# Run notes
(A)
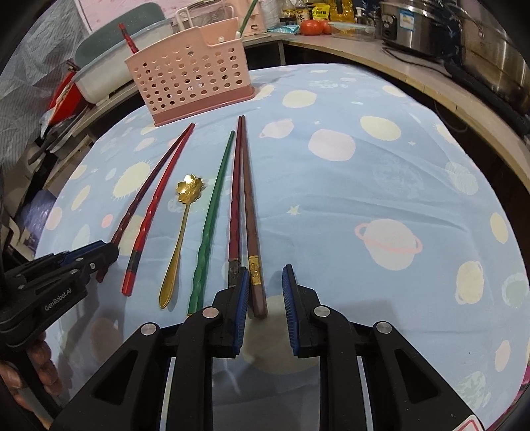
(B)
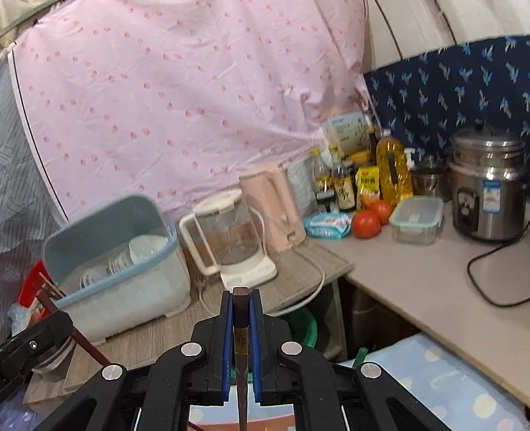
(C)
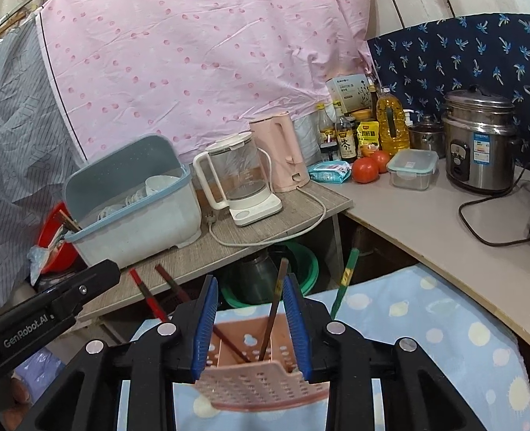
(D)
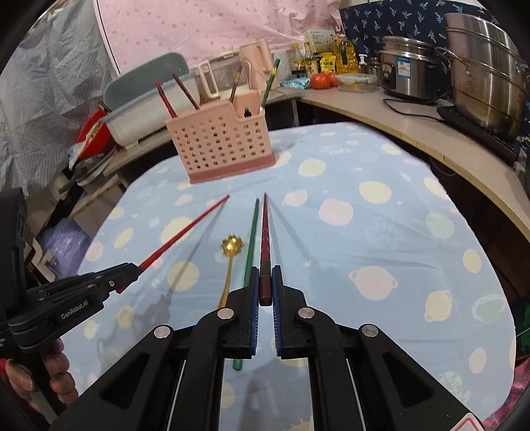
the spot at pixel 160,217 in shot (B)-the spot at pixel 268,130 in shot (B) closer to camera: The spot at pixel 160,217 in shot (B).
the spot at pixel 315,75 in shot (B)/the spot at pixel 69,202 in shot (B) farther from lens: The spot at pixel 315,75 in shot (B).
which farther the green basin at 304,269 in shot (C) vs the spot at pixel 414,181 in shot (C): The green basin at 304,269 in shot (C).
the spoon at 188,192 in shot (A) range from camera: 18 centimeters.
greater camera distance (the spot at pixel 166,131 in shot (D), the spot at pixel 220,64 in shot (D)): The spot at pixel 220,64 in shot (D).
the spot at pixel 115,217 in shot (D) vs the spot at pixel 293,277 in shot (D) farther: The spot at pixel 115,217 in shot (D).
